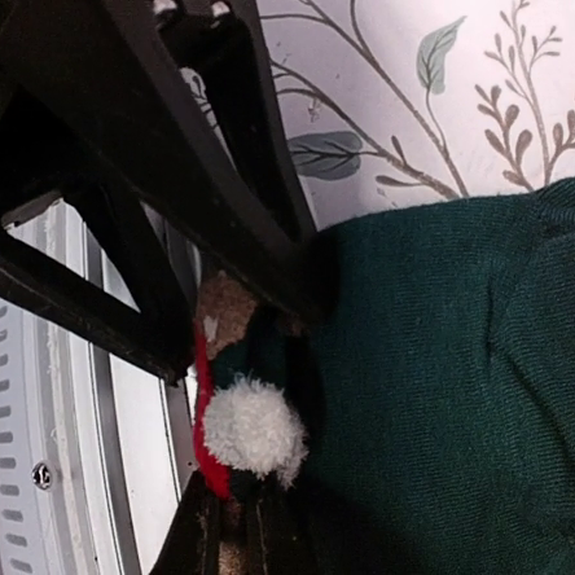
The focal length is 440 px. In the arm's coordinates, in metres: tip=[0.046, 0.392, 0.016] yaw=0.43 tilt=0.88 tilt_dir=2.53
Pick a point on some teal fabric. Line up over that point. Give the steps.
Teal fabric: pixel (475, 439)
Going straight down, the gripper lands at: (255, 478)
Gap right in the image: about 0.053 m
Gap up in the image: about 0.010 m
Image right, in the arm's axes = (cos(yaw), sin(yaw)) = (cos(0.43), sin(0.43)) = (0.909, 0.417)
Image up, in the arm's axes = (-sin(yaw), cos(yaw)) = (-0.417, 0.909)
Move = gap right * image right + gap up * image up = 0.053 * (0.909, 0.417) + 0.010 * (-0.417, 0.909) = (0.044, 0.031) m
Goal = tip + move = (0.046, 0.392) + (0.044, 0.031) = (0.090, 0.423) m
Distance to move = sqrt(0.044^2 + 0.031^2) = 0.054 m
Lined up to begin with (within 0.02 m)? 0.054 >= 0.02, so no
